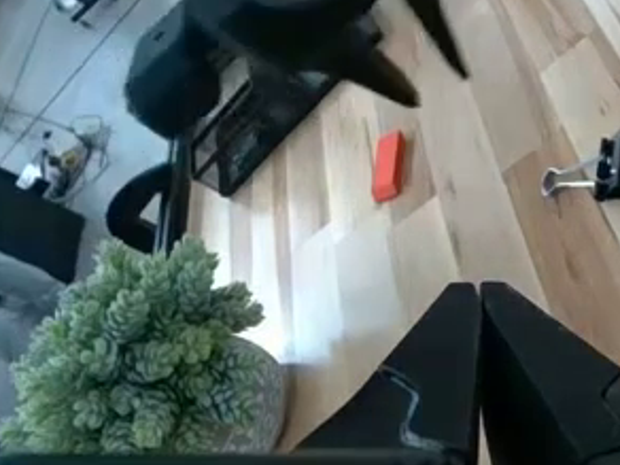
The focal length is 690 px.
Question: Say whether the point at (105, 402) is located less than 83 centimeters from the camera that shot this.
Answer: Yes.

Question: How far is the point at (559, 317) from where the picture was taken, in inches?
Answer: 12.1 inches.

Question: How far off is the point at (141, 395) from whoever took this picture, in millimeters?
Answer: 363 millimeters.

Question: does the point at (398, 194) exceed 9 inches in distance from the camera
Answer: Yes.

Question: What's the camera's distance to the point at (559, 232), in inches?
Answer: 12.9 inches.

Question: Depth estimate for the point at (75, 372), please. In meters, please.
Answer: 0.369 meters.

